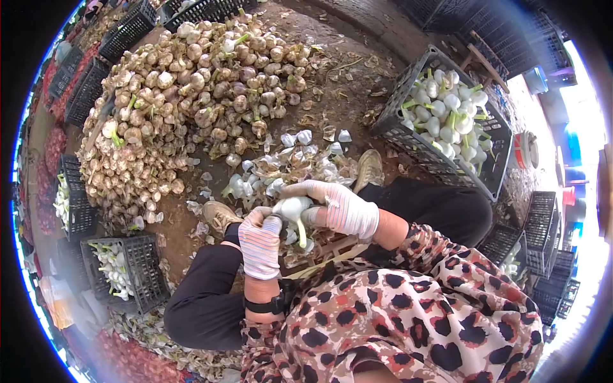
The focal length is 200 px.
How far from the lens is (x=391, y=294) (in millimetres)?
220

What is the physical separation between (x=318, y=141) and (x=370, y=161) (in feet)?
0.662

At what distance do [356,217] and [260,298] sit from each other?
0.699 feet

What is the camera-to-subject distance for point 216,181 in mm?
693

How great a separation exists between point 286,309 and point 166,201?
2.290ft

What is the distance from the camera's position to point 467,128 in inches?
17.78

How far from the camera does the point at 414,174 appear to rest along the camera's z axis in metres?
0.741

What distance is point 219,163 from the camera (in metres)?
0.682

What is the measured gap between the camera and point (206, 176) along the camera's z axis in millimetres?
689

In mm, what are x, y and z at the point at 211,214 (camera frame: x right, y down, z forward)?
(-365, 71, 632)

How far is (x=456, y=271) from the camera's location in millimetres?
203

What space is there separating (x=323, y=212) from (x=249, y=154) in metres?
0.478

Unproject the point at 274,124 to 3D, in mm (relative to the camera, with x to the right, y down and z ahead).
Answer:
(-144, -258, 682)

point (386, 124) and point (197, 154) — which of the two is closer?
point (386, 124)

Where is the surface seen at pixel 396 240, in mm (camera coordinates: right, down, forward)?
(138, 77, 302)

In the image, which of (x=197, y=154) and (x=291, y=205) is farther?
(x=197, y=154)

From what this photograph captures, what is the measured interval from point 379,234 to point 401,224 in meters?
0.044

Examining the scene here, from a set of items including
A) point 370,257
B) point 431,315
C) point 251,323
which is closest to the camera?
point 431,315

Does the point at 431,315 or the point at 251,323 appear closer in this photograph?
the point at 431,315

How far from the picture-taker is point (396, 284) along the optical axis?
0.762 feet

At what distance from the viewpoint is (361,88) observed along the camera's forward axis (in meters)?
0.681

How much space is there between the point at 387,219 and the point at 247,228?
232 millimetres

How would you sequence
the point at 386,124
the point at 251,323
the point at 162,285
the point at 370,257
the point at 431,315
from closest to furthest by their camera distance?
1. the point at 431,315
2. the point at 251,323
3. the point at 370,257
4. the point at 386,124
5. the point at 162,285
